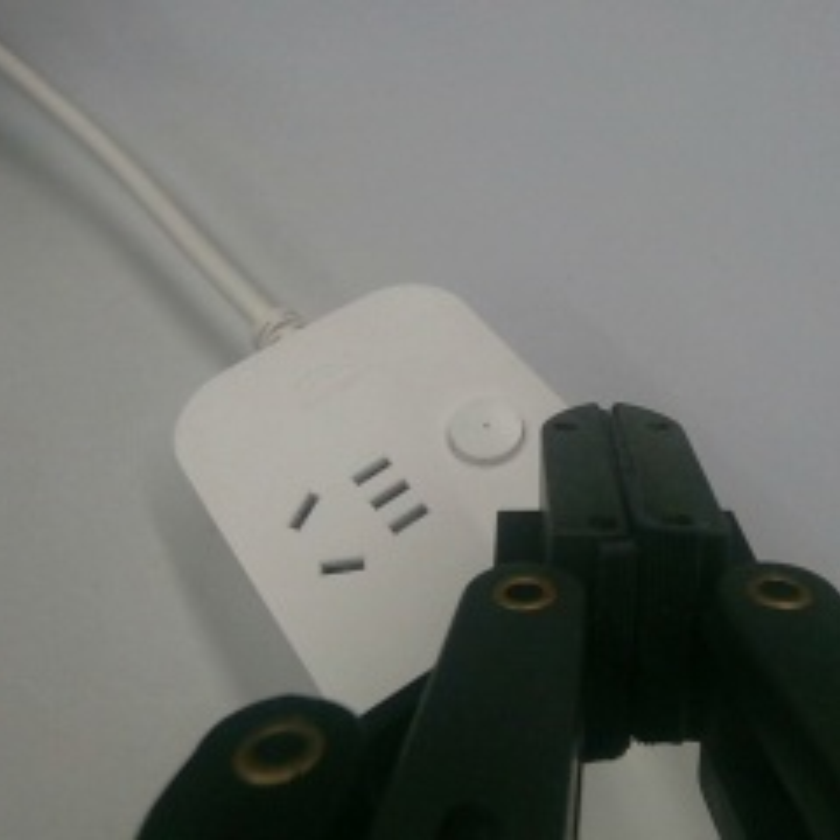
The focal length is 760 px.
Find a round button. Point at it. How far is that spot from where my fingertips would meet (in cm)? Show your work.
Where the fingertips would meet: pixel (583, 478), depth ≈ 11.2 cm
Round button: pixel (484, 428), depth ≈ 14.7 cm
Ahead = object depth - fingertip depth = 14.7 - 11.2 = 3.5 cm
Right of the fingertips ≈ -1.6 cm
Down from the fingertips ≈ -0.7 cm
Straight-line distance = sqrt(ahead^2 + right^2 + down^2) = sqrt(3.5^2 + (-1.6)^2 + (-0.7)^2) = 3.9 cm
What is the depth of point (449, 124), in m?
0.253
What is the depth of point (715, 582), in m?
0.075
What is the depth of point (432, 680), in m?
0.062
